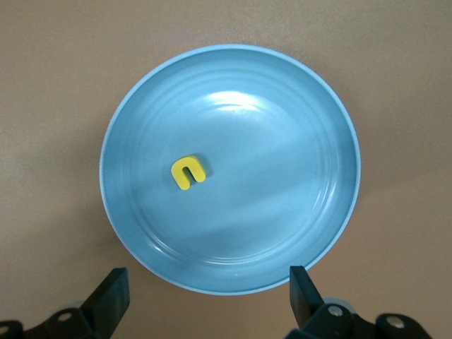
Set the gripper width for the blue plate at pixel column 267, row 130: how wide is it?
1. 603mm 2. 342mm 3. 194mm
3
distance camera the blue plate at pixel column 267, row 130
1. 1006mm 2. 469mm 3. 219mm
3
